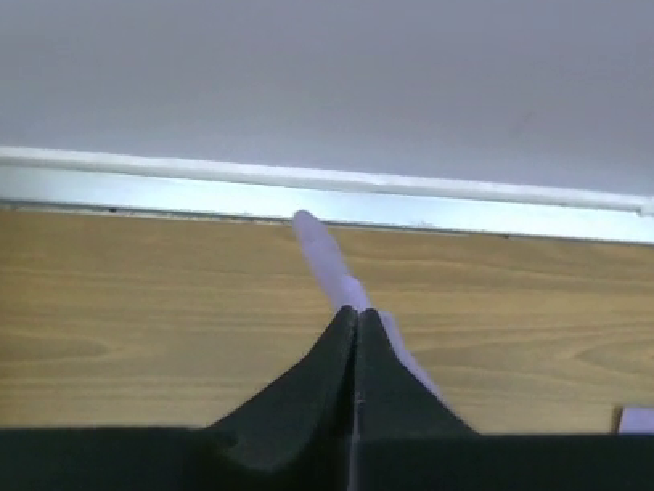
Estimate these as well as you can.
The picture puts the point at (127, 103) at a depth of 31.2 cm.
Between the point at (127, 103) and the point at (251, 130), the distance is 6.0 cm.
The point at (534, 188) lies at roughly 36.1 cm from the camera.
